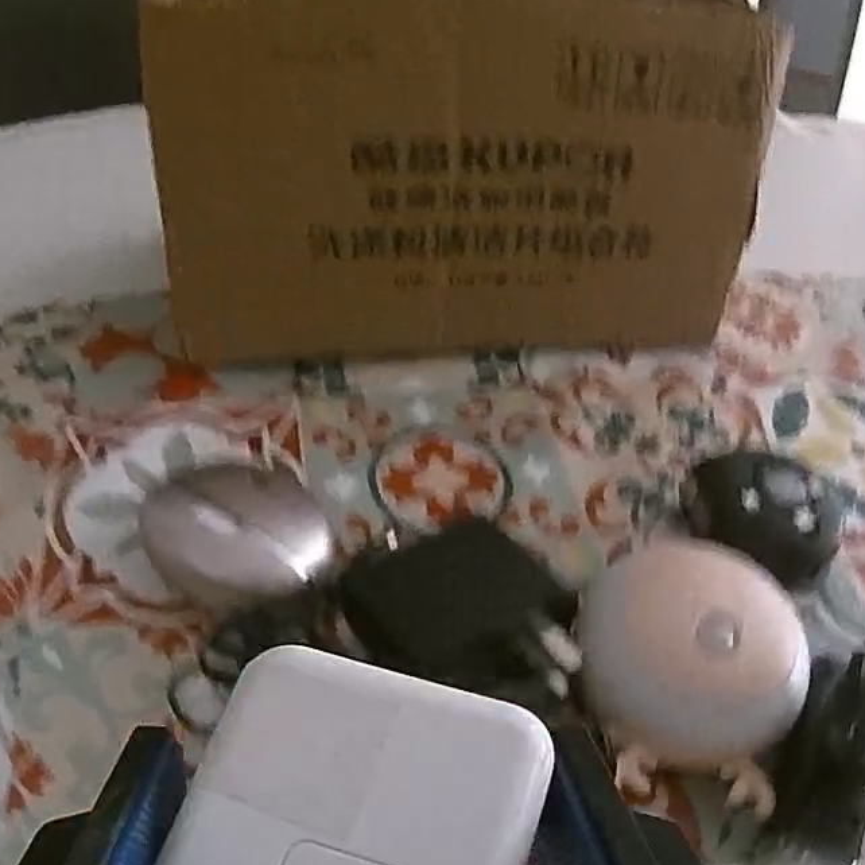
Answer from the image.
> Quick check: width of the silver mouse near (228, 535)?
Approx. 2.0 inches.
> How long would a straight line from the cardboard box near (474, 139) to the white case near (348, 852) be?
Approx. 9.2 inches.
> Distance from camera: which is greater, the cardboard box near (474, 139) or the white case near (348, 852)?
The cardboard box.
